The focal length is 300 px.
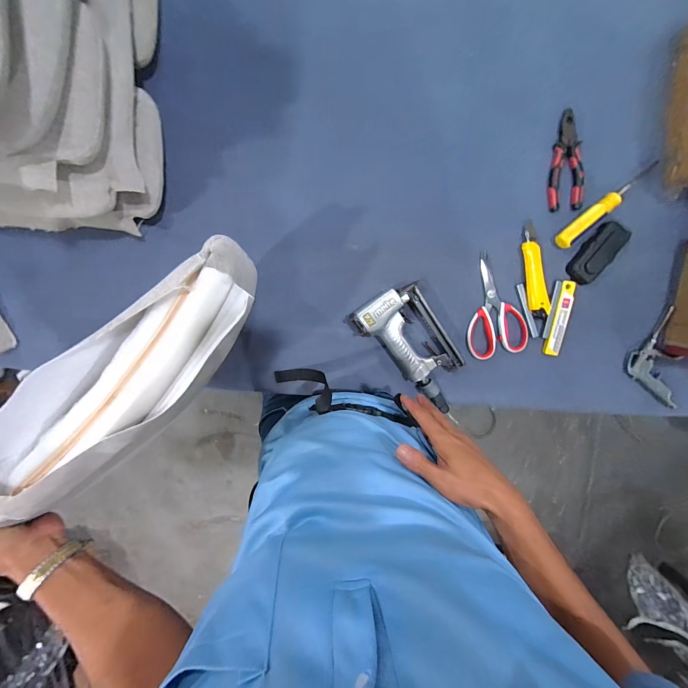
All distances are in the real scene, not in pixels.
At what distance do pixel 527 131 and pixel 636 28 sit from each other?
212 millimetres

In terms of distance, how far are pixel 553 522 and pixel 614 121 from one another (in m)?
1.567

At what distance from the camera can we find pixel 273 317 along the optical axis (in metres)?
0.557

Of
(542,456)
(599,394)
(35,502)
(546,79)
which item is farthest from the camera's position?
(542,456)

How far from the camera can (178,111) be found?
1.591 feet

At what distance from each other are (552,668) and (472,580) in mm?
51

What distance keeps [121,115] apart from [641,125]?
79.9 centimetres

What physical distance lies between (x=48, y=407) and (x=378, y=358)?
466 mm

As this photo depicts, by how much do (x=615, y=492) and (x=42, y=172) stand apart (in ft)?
7.133

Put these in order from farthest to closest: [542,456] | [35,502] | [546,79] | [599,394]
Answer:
[542,456] > [599,394] > [546,79] > [35,502]

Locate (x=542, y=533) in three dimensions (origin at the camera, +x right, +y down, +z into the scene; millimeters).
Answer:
(204, 194, 311)

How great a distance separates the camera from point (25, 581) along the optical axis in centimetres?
33.3

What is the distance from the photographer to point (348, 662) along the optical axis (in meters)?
0.166

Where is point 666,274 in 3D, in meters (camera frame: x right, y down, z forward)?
(0.575, -0.124, 0.538)

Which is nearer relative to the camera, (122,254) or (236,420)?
(122,254)

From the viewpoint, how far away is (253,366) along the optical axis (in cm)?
57.5

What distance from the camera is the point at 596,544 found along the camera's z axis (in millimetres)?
1368

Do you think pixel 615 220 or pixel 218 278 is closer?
pixel 218 278

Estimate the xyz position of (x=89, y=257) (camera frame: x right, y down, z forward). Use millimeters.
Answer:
(-462, -157, 548)

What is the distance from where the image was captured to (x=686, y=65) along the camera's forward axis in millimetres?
476

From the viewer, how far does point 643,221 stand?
0.520 metres

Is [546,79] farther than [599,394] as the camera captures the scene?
No

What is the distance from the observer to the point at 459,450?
1.145 feet
